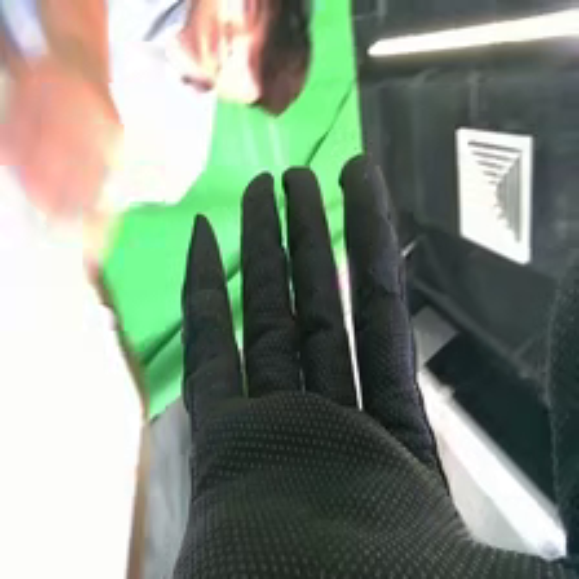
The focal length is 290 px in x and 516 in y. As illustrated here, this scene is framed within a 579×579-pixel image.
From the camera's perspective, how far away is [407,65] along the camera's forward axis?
2244 millimetres

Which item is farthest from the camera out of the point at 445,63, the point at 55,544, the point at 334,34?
the point at 445,63

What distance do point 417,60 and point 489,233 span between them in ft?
2.869

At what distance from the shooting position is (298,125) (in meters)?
1.353

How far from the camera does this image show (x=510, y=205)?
1.852m

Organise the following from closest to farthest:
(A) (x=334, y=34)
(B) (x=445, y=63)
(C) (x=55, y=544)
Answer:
(C) (x=55, y=544) → (A) (x=334, y=34) → (B) (x=445, y=63)

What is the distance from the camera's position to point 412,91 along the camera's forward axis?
7.382ft

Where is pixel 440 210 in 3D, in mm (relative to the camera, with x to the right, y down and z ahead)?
(1174, -342, 2300)

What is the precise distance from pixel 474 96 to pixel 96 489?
2236mm

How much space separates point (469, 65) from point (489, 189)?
475 millimetres

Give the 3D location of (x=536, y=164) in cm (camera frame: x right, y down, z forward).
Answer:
(142.8, -40.6, 169.3)

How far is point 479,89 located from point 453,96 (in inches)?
6.56

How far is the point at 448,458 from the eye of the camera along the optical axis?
301.7 cm

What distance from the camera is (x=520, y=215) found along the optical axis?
1826mm

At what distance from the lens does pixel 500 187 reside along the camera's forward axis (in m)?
1.867

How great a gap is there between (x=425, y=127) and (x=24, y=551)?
248.0 centimetres

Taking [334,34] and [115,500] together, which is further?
[334,34]

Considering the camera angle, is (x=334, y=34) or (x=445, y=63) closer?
(x=334, y=34)

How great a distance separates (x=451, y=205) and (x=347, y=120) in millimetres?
1170

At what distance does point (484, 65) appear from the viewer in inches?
70.35

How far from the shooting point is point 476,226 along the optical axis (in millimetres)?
2075

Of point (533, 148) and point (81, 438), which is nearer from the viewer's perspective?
point (81, 438)

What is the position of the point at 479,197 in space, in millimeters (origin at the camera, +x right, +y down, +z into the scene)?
(1288, -347, 1995)
